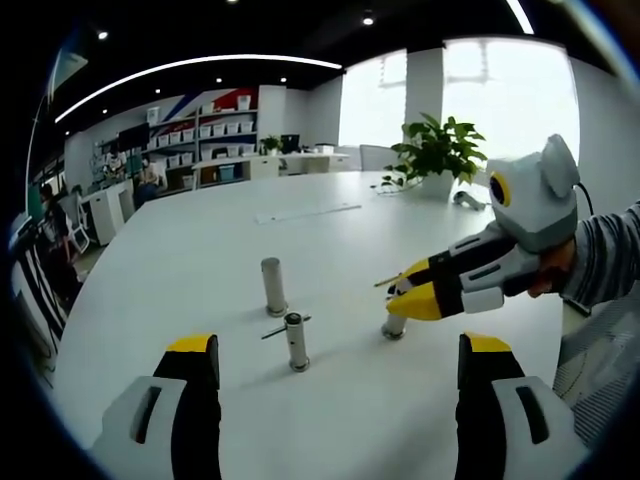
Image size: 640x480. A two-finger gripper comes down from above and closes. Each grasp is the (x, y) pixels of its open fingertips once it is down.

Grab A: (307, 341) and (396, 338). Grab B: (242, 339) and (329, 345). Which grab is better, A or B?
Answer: B

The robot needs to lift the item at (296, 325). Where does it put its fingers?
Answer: [[254, 350], [316, 342]]

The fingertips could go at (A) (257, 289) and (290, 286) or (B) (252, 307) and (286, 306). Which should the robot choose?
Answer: A

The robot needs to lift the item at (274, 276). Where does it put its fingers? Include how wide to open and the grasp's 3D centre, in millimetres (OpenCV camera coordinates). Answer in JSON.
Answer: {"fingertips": [[257, 287], [290, 284]], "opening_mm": 35, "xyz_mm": [-62, 43, 212]}

